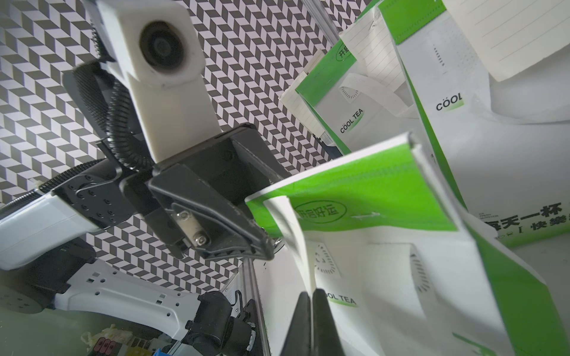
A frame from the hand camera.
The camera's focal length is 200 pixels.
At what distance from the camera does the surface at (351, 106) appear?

Roughly 0.274 m.

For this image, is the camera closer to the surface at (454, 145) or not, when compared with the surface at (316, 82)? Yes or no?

Yes.

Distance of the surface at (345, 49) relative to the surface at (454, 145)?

Roughly 0.182 m.

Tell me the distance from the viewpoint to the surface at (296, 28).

Roughly 0.603 m.

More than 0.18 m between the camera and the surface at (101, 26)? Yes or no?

No.

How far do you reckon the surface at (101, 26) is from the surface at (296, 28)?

Roughly 0.640 m.

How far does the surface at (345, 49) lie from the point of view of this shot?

Roughly 0.269 m.

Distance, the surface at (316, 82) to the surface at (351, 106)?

Roughly 0.058 m.

